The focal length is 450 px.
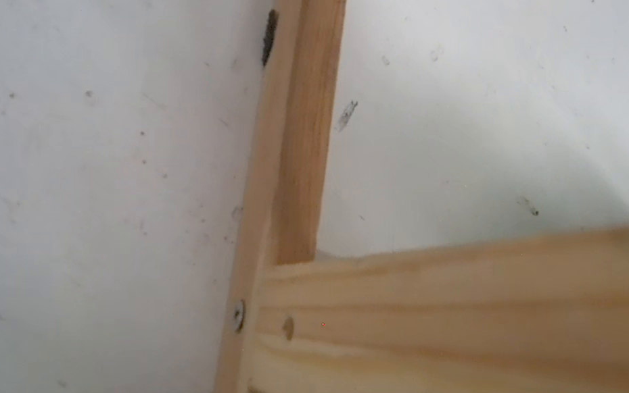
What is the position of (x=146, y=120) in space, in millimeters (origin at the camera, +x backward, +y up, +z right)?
(-114, 17, -41)

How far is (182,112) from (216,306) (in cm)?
4.7

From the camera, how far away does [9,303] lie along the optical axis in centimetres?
9.6

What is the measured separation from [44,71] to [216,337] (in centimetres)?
7.0

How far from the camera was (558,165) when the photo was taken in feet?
0.615

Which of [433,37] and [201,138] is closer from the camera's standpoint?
[201,138]

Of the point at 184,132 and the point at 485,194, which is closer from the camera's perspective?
the point at 184,132

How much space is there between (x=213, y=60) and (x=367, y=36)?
53mm

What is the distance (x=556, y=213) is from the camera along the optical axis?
0.182m

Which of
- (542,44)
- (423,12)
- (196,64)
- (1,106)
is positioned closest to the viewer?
(1,106)

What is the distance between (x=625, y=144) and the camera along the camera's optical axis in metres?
0.213

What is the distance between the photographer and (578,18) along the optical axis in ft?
0.687

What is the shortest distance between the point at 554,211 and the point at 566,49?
71 mm

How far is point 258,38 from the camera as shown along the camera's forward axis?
131 millimetres

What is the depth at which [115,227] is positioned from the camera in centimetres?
10.7

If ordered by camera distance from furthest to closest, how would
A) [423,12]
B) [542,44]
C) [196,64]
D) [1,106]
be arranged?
[542,44] → [423,12] → [196,64] → [1,106]

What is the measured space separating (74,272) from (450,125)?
0.124 metres

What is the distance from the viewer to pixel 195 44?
4.82 inches

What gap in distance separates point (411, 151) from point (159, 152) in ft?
0.262

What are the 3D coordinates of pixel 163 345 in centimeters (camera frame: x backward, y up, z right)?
(-10.8, -3.3, -3.6)

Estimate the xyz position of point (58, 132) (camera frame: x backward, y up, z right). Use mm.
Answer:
(-105, 13, -57)

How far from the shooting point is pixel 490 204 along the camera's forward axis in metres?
0.165
